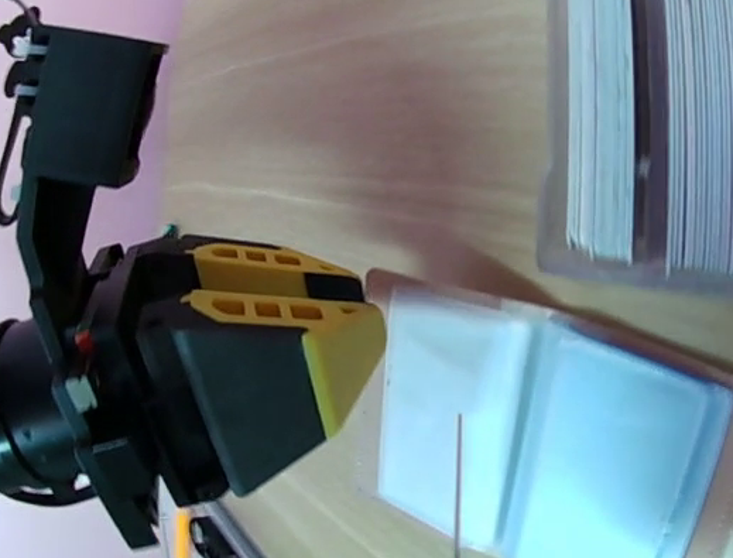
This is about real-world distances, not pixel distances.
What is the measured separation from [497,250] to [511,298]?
1.9 centimetres

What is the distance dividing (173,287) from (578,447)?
14.7 centimetres

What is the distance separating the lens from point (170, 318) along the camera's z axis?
0.159m

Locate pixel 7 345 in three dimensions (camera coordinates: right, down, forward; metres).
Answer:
(-0.121, 0.020, 0.168)

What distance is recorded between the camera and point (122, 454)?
144 millimetres

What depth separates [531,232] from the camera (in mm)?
202

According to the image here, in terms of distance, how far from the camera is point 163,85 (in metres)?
0.620

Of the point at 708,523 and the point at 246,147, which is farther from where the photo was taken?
the point at 246,147

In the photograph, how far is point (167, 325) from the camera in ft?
0.509

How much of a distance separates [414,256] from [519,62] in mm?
94

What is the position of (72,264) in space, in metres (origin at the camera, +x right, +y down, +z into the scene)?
(-0.091, -0.005, 0.165)

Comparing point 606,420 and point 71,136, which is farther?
point 606,420

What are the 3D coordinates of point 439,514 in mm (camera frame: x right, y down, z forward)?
(30, 102, 243)

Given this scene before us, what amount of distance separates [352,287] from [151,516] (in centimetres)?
10.4

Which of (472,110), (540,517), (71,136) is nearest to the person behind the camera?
(71,136)

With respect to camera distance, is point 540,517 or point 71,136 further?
point 540,517

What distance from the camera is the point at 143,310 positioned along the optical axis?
16.7 centimetres

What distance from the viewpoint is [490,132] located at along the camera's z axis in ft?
0.709

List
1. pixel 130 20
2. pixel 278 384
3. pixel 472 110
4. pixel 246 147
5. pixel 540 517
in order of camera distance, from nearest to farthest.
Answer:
pixel 278 384, pixel 540 517, pixel 472 110, pixel 246 147, pixel 130 20

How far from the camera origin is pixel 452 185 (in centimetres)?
23.5

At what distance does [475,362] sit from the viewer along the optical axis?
22.8 centimetres

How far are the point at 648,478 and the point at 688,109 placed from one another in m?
0.120

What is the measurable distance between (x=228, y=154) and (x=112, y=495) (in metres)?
0.329
